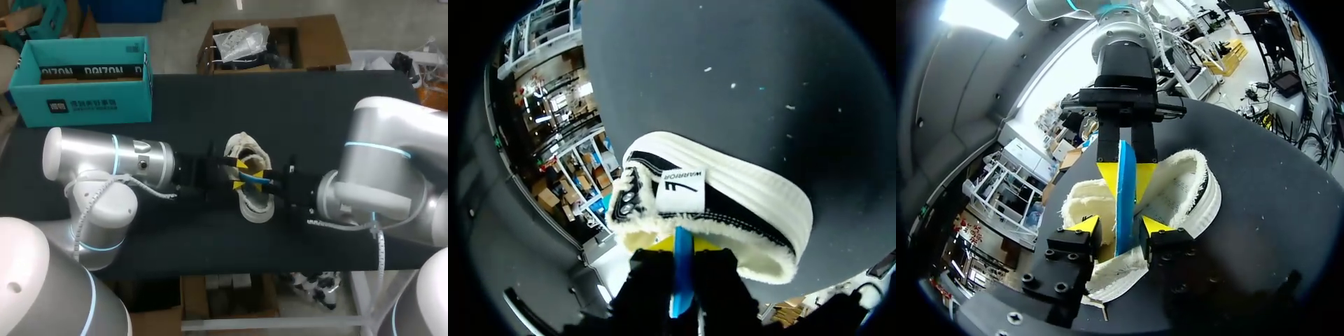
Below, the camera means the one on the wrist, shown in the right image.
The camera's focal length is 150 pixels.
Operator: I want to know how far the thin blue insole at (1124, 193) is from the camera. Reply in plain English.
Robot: Its depth is about 0.10 m.
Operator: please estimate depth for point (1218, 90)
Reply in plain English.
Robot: Maybe 1.33 m.
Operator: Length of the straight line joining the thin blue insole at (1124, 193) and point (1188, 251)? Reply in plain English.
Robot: About 0.06 m apart.
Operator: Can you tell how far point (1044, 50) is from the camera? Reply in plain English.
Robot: The camera is 2.89 m from point (1044, 50).
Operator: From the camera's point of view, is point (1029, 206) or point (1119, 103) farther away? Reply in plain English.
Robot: Point (1029, 206) is deeper.
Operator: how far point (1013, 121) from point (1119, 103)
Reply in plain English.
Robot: Somewhere around 5.48 m.
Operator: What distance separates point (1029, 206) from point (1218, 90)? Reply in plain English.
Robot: I get 4.08 m.
